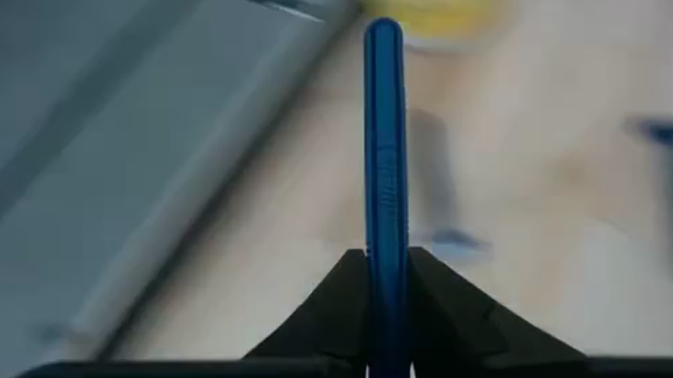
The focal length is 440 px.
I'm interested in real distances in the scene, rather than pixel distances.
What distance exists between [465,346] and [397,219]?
0.033 m

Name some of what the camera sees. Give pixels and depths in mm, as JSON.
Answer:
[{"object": "slim blue razor", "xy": [383, 139], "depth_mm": 93}]

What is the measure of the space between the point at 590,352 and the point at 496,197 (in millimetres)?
108

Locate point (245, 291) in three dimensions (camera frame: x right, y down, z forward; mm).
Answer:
(-63, 71, 308)

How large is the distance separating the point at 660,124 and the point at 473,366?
1.053 feet

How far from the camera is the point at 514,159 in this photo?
1.013 ft

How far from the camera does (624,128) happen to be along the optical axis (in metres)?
0.301

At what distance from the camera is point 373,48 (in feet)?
0.321

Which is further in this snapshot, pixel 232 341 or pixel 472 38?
pixel 472 38

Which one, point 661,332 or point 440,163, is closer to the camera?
point 661,332

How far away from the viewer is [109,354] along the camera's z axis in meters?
0.297

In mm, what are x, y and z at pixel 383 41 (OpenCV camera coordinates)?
(10, -33, 97)

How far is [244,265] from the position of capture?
0.318m

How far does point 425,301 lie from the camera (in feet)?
0.257

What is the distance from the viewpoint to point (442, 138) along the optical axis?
12.98 inches

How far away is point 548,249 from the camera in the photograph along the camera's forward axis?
275 millimetres

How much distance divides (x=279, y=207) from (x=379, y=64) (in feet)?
0.808
